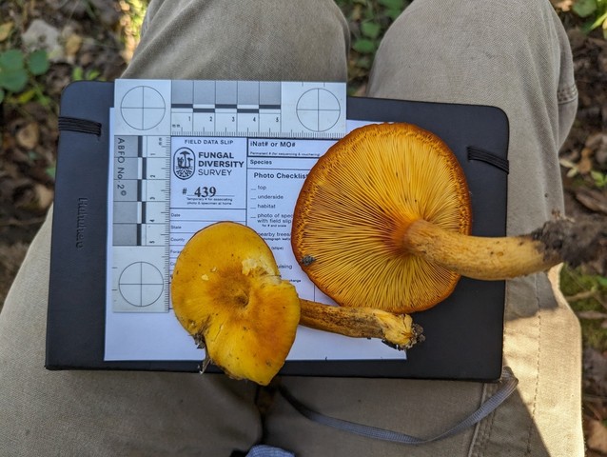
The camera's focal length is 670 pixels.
**nearer the camera? the printed ruler scale or the mushroom stem base at 479,251**
The mushroom stem base

**What distance is there between the printed ruler scale at 186,150 and the black notebook at 99,223?**
About 0.05 meters

**What distance is the black notebook from the camera at?**
About 0.32 meters

**Where along the depth axis is the orange mushroom at 257,306, counting from the camera?**
About 0.26 meters

**depth from camera for the mushroom cap at 379,217**
About 0.29 meters

**Quick sanity check: the spot at 426,317 more than 0.6 meters out from the camera? Reply YES or NO.**
NO

